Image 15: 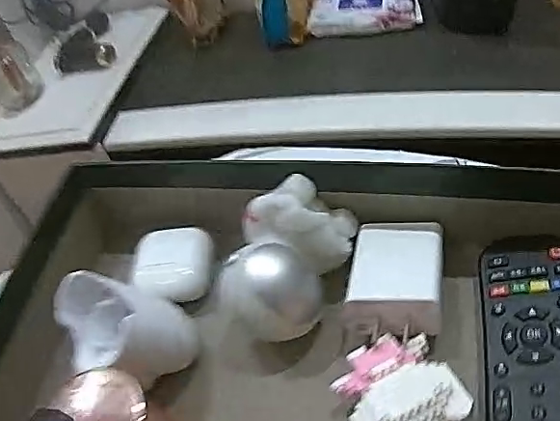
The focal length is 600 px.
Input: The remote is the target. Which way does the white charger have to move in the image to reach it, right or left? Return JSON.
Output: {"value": "right"}
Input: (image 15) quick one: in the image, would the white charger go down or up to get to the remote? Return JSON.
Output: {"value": "down"}
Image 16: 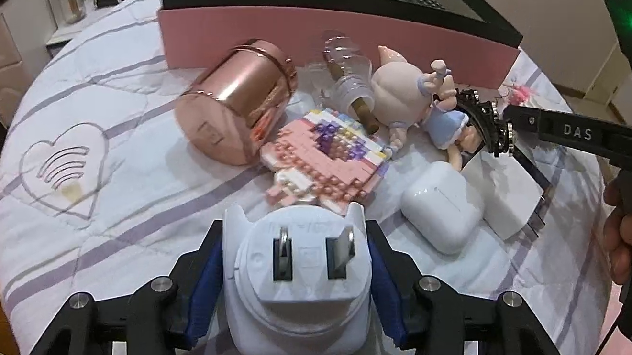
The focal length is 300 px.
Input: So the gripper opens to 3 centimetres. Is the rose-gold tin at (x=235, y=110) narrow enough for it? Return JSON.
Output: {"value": false}
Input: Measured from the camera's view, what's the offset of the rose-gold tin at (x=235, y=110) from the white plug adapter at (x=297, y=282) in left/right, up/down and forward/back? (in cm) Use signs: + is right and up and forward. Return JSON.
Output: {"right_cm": -2.5, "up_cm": 5.1, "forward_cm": 4.8}
